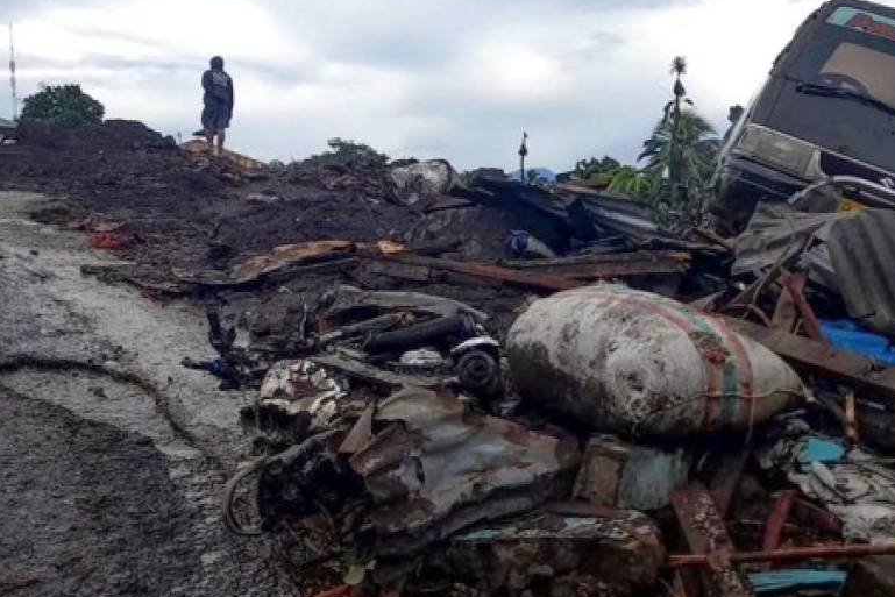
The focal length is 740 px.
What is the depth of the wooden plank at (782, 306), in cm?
384.0
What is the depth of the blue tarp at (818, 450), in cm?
296.7
